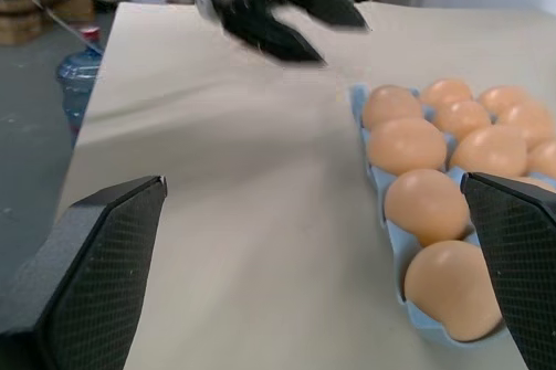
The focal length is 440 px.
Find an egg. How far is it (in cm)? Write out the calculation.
Location: (447, 281)
Edge pixels: (435, 244), (464, 342)
Apparent size = √((464 - 435)² + (342 - 244)²) = 102 px
Actual size ≈ 4.2 cm
Depth = focal length · actual size / apparent size = 440 · 4.2 / 102 = 18.1 cm
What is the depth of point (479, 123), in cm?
30.3
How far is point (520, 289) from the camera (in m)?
0.079
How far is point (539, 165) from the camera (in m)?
0.279
